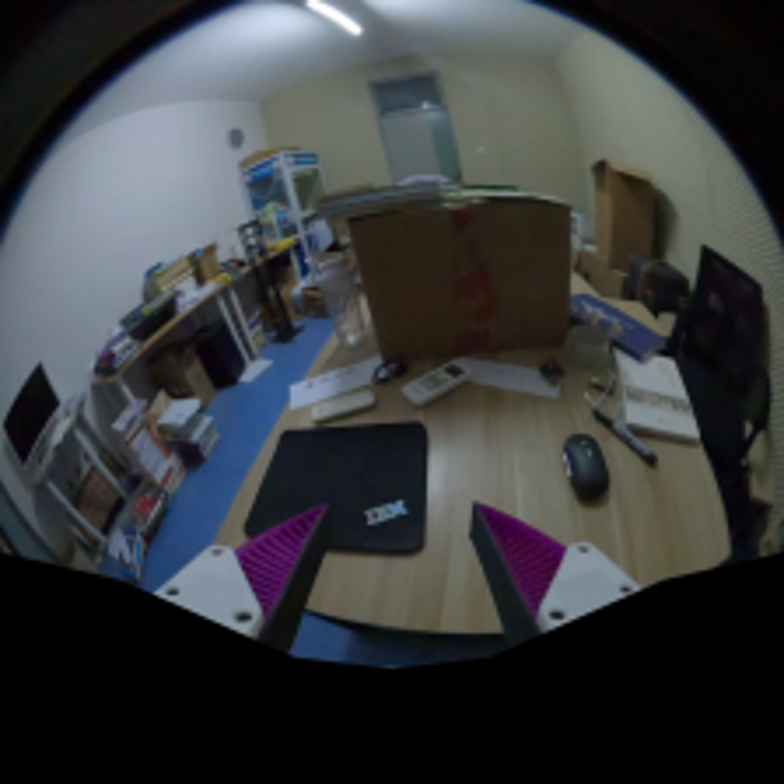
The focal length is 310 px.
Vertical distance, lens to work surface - 348 mm
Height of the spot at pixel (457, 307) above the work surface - 111 mm
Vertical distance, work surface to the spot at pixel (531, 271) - 175 mm
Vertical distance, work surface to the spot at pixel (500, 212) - 287 mm
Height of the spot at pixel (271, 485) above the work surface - 0 mm
